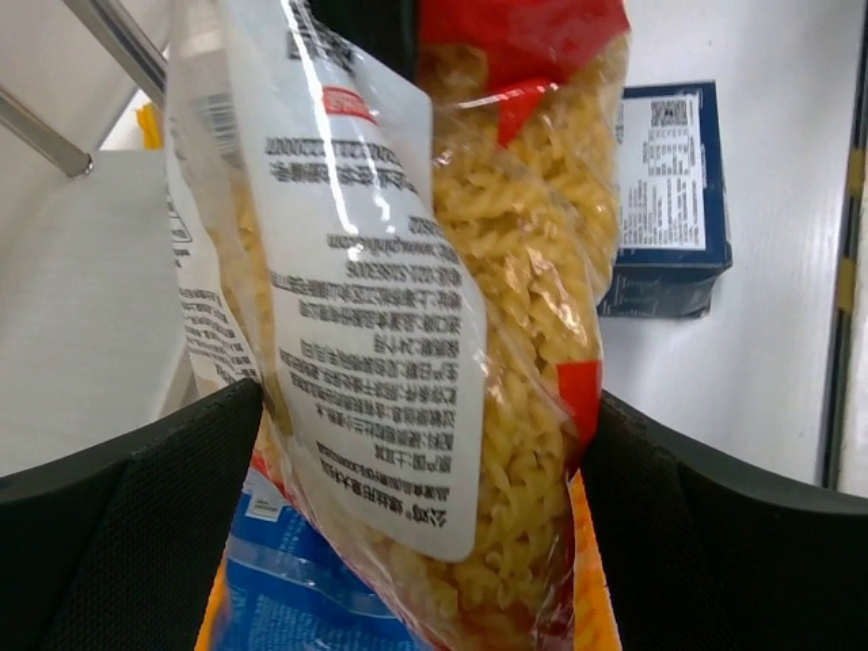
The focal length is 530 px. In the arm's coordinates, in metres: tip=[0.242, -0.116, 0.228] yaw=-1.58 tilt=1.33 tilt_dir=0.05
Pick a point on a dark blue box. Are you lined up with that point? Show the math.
Dark blue box: pixel (676, 250)
Where the gripper would land if it went straight down: (412, 390)
Offset right in the picture ≈ 0.115 m
Offset up in the picture ≈ 0.126 m
Picture right, in the arm's axes = (cos(yaw), sin(yaw)) = (cos(-1.58), sin(-1.58)) = (-0.009, -1.000)
Picture up, in the arm's axes = (-sin(yaw), cos(yaw)) = (1.000, -0.009)
Move = offset right × picture right + offset up × picture up = 0.115 × (-0.009, -1.000) + 0.126 × (1.000, -0.009) = (0.125, -0.116) m
New position = tip + move = (0.242, -0.116) + (0.125, -0.116) = (0.367, -0.232) m
Distance to move = √(0.125² + (-0.116)²) = 0.171 m
Lined up (within 0.02 m)? 0.171 ≥ 0.02, so no
